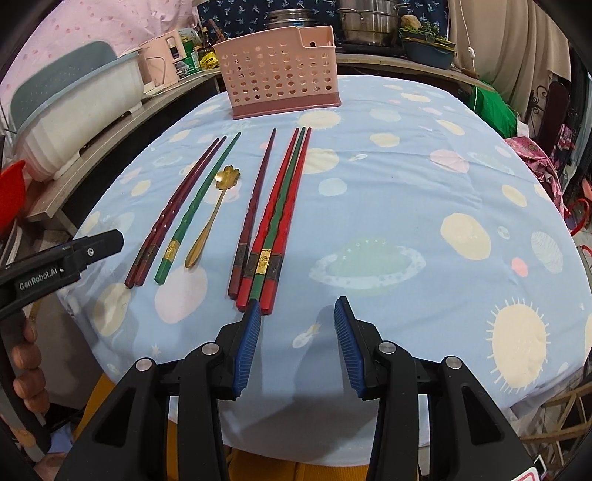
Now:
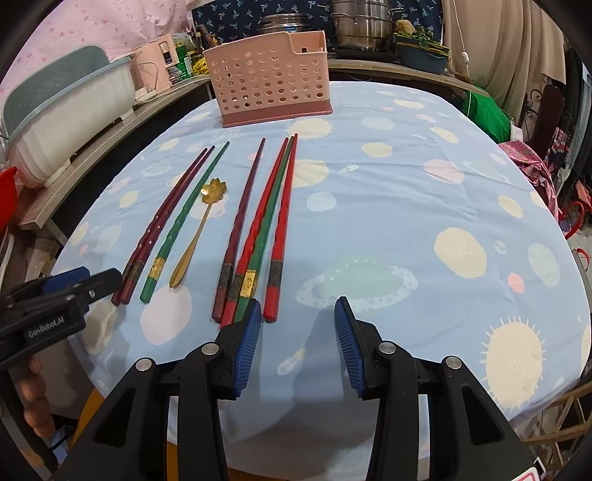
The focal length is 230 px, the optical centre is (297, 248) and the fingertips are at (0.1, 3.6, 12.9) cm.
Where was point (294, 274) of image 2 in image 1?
[307, 253]
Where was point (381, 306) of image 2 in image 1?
[391, 283]
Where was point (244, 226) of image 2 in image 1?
[258, 210]
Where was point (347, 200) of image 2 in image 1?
[357, 186]
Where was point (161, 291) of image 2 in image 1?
[176, 272]
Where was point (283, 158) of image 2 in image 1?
[295, 147]
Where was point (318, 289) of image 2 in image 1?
[331, 267]
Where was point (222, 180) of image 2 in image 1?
[236, 167]
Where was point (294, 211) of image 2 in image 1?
[307, 195]
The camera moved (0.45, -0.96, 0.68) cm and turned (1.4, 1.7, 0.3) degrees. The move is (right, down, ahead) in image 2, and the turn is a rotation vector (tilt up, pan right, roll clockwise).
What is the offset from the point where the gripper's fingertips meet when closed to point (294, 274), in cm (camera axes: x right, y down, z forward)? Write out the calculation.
Match in image 1: (307, 253)
Lens distortion: small
Without the rotation = (307, 253) rotated by (-1.4, -1.7, -0.3) degrees = (300, 259)
Disparity in y = 259 − 274 = -15 px
Pixels from centre = 259 − 248 = 11 px
Depth = (focal length × move down − pixels from centre × move ahead) ÷ disparity = (230 × (-0.96) − 11 × 0.68) ÷ (-15) = (-220.8 − 7.48) ÷ (-15) = -228.28 ÷ (-15) = 15.2 cm
Right of the camera = (x − centre x) × depth ÷ focal length = (294 − 297) × 15.2 ÷ 230 = -0.2 cm
Down from the camera = (y − centre y) × depth ÷ focal length = (274 − 248) × 15.2 ÷ 230 = 1.7 cm
From the fingertips = (right, down, depth) − fingertips = (-0.2, 1.7, 15.2) − (0.1, 3.6, 12.9) = (-0.3, -1.9, 2.3) cm
If I closed now, would that point be between the fingertips? no
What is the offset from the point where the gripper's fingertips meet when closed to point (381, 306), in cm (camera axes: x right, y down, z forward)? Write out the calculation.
Match in image 1: (391, 283)
Lens distortion: too large to triangulate
Depth ≈ 12.5 cm
Right of the camera ≈ 4.9 cm
Down from the camera ≈ 3.4 cm
From the fingertips = (right, down, depth) − fingertips = (4.9, 3.4, 12.5) − (0.1, 3.6, 12.9) = (4.8, -0.2, -0.4) cm
If I closed now, would that point be between the fingertips? maybe
